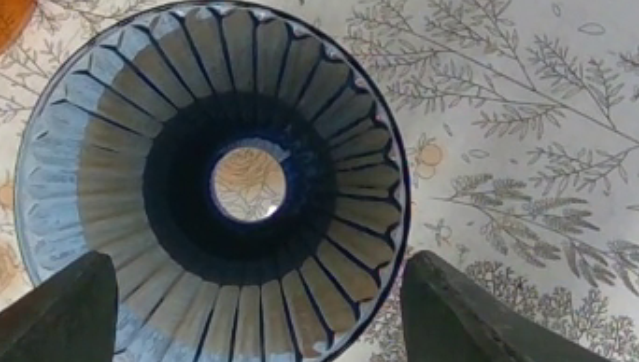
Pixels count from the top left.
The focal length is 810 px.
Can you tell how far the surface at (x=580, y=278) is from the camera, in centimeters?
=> Approximately 38.3 centimeters.
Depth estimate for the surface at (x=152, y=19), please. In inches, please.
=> 7.5 inches or so.
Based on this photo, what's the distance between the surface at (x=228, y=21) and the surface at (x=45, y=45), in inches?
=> Best guess: 9.0 inches.
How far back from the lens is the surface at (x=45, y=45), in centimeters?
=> I'd say 39.1 centimeters.
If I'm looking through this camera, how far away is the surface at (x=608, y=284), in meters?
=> Close to 0.383 meters.
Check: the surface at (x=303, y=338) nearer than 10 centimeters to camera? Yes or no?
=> No
